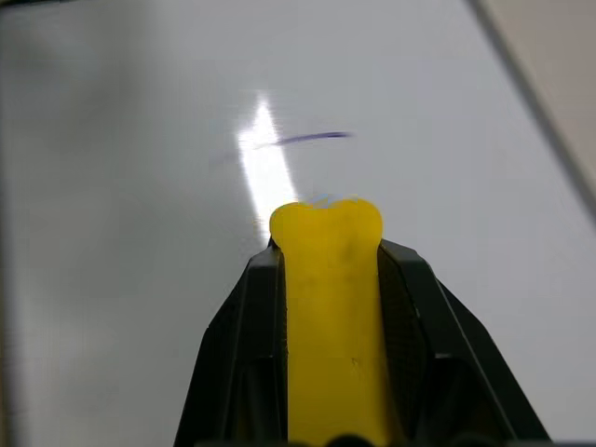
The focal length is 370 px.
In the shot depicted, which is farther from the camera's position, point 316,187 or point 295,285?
point 316,187

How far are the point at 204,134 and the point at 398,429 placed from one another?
108mm

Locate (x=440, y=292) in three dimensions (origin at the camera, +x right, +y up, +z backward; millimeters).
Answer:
(29, -14, -71)

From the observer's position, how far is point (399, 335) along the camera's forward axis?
74mm

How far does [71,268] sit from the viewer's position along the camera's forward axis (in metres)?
0.114

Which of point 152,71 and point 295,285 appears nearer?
point 295,285

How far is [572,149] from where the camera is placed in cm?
14.6

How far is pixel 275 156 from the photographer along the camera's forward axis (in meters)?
0.133

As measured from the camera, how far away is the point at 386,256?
88mm

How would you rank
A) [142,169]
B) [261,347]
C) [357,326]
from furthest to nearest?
[142,169] > [357,326] > [261,347]

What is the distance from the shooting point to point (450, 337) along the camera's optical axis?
6.4cm

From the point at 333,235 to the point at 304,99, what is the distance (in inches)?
2.67

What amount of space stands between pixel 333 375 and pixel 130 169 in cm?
9.4

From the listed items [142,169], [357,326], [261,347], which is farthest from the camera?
[142,169]

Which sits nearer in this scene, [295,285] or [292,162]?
[295,285]

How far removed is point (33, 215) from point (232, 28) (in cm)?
10.0

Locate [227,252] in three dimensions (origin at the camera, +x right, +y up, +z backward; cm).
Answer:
(-2.1, -1.0, -12.1)

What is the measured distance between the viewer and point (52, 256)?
4.50 inches

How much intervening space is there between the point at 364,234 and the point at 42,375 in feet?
0.329

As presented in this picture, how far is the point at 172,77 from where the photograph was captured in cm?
13.6

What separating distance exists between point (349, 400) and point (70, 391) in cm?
8.1

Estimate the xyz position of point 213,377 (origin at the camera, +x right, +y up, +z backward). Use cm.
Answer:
(-1.3, -2.5, -6.0)

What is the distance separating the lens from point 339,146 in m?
0.137
